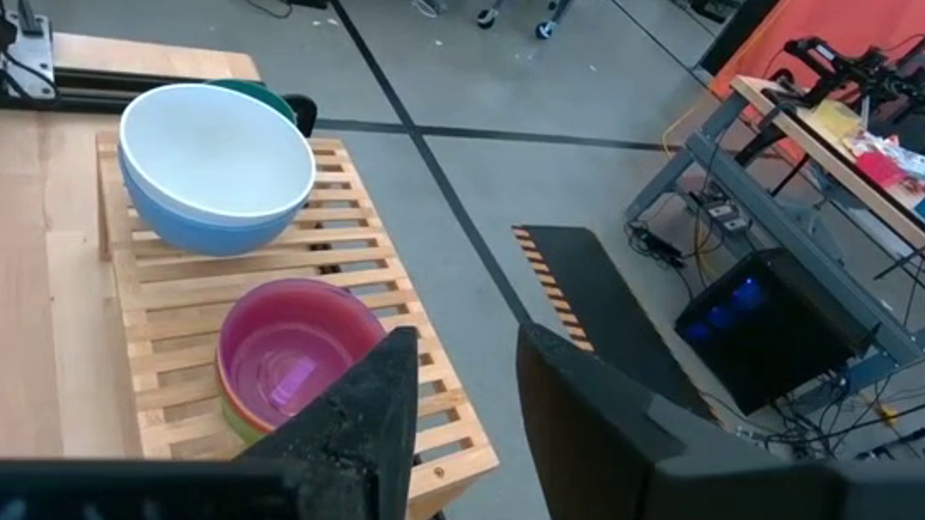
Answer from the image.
<question>If the white bowl seen at (217,156) were nudged toward the picture's centre line, which way would it travel, right or left?</question>
<answer>right</answer>
<question>Which vertical rule-of-thirds line is the white bowl seen at (217,156) farther from: left or right?</question>
<answer>right</answer>
